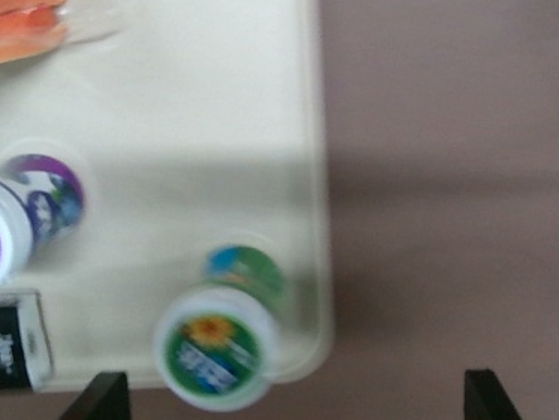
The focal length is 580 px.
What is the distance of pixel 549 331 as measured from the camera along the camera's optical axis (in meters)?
0.344

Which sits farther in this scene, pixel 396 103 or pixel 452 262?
pixel 452 262

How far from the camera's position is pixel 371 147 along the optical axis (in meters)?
0.324

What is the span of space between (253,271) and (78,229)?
11.1cm

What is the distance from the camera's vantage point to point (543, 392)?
0.356 metres

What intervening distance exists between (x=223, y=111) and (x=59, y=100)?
0.092 metres

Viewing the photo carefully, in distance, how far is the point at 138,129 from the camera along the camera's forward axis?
1.088 ft

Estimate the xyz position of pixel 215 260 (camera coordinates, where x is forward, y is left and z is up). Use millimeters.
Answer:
(338, 36, -29)

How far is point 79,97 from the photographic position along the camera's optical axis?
12.98 inches

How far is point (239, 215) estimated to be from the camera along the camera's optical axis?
34.0 centimetres

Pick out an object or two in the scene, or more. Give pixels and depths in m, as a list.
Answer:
- green gum (212, 347): 0.263 m

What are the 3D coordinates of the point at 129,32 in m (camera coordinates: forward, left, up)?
(0.317, 0.081, 0.097)

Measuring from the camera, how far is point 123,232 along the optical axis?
35.0 centimetres

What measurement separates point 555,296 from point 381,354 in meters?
0.112

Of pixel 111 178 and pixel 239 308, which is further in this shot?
pixel 111 178

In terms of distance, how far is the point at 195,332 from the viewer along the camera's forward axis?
0.861 feet

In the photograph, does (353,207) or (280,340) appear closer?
(353,207)

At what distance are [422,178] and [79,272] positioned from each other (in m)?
0.211
